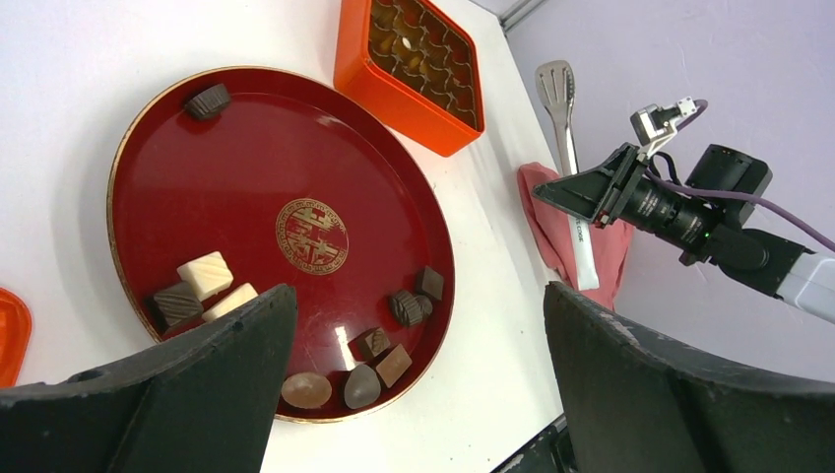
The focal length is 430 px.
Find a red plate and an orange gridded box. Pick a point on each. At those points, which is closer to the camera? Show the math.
Red plate: at (224, 181), depth ≈ 32.7 cm
Orange gridded box: at (407, 68), depth ≈ 51.3 cm
Depths: 32.7 < 51.3
Closer to the camera: red plate
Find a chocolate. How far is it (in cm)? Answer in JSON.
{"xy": [395, 364], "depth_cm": 35.7}
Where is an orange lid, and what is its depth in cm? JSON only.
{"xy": [16, 319], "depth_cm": 21.9}
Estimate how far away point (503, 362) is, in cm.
48.7
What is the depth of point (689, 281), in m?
0.74
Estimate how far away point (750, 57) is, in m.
0.65
